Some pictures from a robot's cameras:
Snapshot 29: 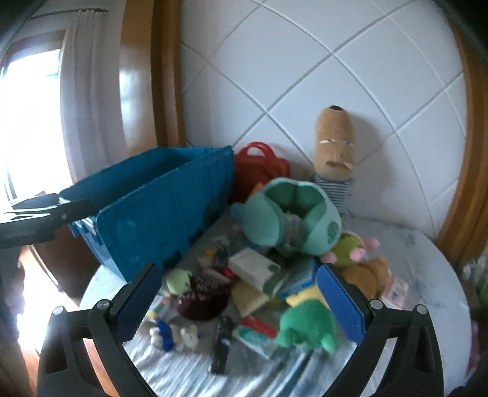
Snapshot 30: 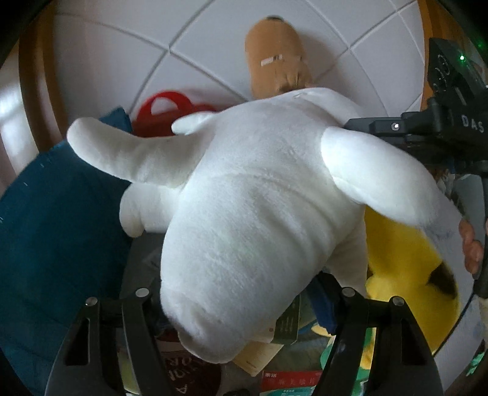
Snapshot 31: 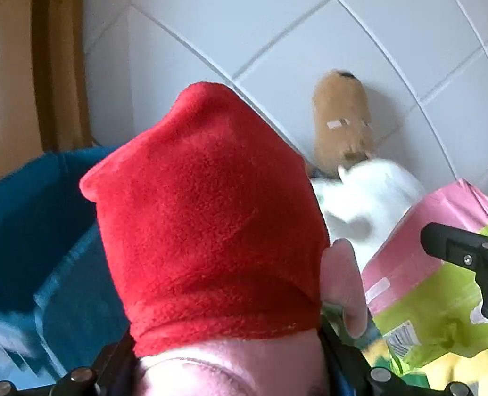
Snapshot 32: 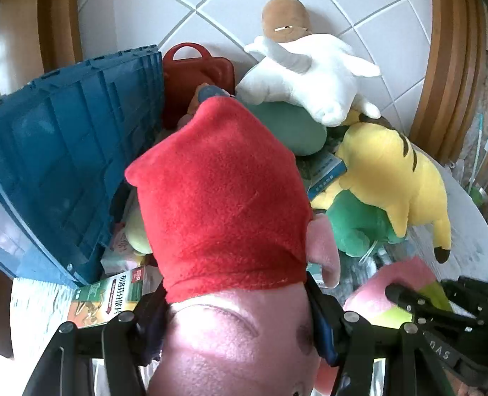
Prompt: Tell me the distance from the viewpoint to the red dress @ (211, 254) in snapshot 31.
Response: approx. 81 millimeters

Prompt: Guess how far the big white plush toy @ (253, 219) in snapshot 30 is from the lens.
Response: approx. 66 millimeters

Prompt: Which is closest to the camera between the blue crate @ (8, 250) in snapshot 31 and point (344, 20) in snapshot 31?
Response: the blue crate @ (8, 250) in snapshot 31

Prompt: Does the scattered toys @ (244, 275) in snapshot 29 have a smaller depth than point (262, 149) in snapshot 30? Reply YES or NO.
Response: NO

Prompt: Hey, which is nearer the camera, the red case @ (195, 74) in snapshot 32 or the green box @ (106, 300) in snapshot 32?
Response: the green box

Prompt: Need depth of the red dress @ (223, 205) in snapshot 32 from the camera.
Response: approx. 86 millimeters

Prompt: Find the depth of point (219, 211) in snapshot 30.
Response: approx. 70 millimeters

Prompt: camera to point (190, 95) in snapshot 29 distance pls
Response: approx. 844 millimeters

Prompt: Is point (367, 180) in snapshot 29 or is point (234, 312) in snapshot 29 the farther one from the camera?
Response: point (367, 180) in snapshot 29

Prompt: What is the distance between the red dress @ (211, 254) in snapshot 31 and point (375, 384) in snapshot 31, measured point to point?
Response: approx. 62 millimeters

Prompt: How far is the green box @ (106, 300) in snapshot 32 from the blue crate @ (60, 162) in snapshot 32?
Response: approx. 182 millimeters

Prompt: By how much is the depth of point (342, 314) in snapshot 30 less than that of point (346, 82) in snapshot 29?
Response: 500 millimeters

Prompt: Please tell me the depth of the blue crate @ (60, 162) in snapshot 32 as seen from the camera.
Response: approx. 162 millimeters

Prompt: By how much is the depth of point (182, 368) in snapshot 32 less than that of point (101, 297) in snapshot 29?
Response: 370 millimeters

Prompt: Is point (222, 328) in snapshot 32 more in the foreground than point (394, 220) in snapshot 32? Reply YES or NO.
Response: YES

